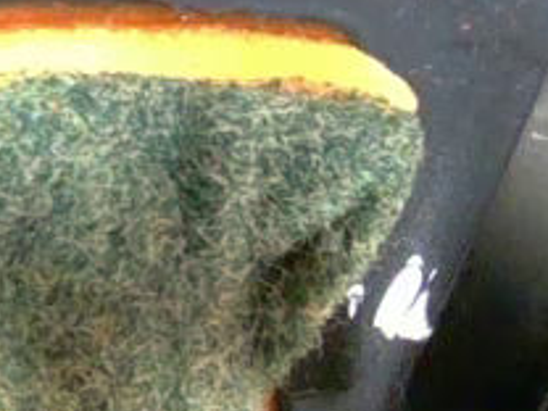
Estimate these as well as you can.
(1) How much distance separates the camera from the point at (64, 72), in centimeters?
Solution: 7.6 cm
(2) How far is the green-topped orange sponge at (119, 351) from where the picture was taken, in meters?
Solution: 0.082 m
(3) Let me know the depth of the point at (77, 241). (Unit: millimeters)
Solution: 79 mm
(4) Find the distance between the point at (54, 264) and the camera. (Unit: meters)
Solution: 0.079 m
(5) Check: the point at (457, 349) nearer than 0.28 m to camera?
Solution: yes
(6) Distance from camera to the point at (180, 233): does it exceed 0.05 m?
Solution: yes
